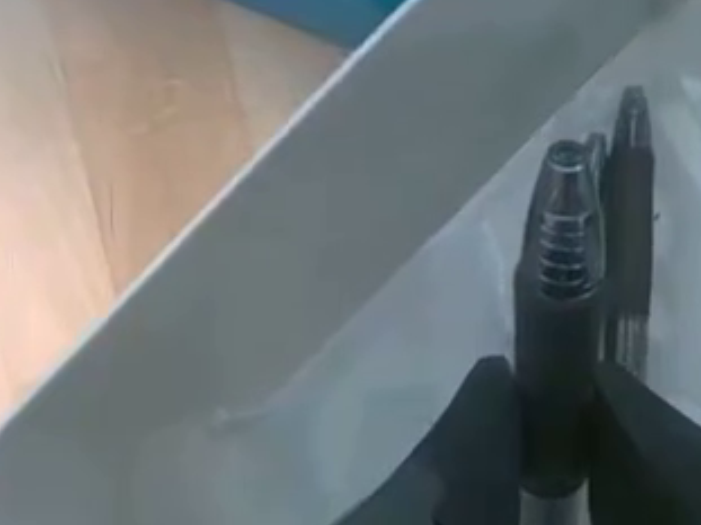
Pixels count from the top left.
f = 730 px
measured distance the black pen at (560, 257) to the spot at (663, 179): 10.6 centimeters
further back: the spot at (75, 417) or the black pen at (560, 257): the spot at (75, 417)
the spot at (688, 113) distance from lens: 16.9 centimeters
line length the spot at (68, 176) to the spot at (219, 345): 9.4 centimeters
the spot at (12, 30)/the spot at (219, 345) farther from lens: the spot at (12, 30)
range to the spot at (68, 176): 21.7 centimeters
